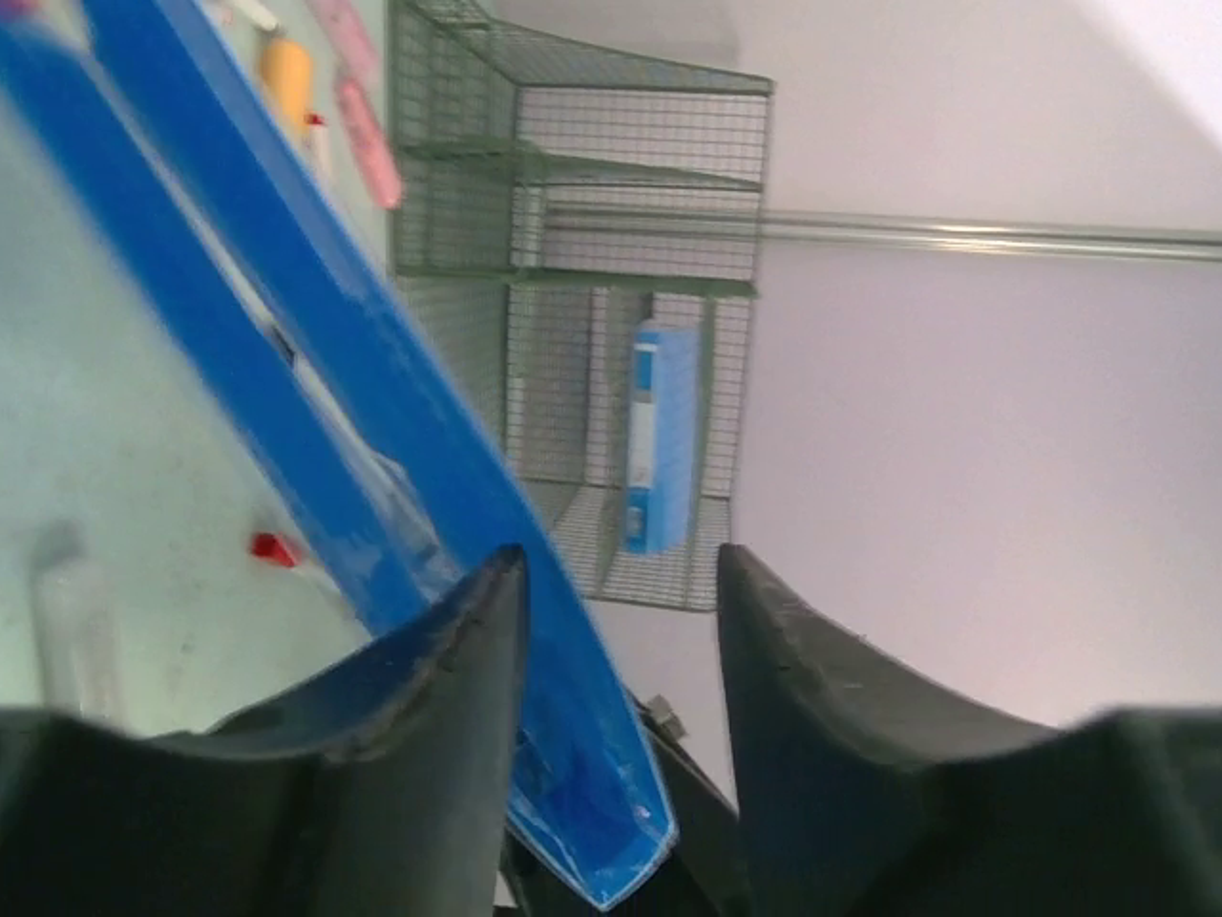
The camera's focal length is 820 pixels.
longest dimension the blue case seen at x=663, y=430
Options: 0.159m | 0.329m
0.159m
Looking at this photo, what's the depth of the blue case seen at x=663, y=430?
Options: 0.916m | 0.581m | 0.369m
0.581m
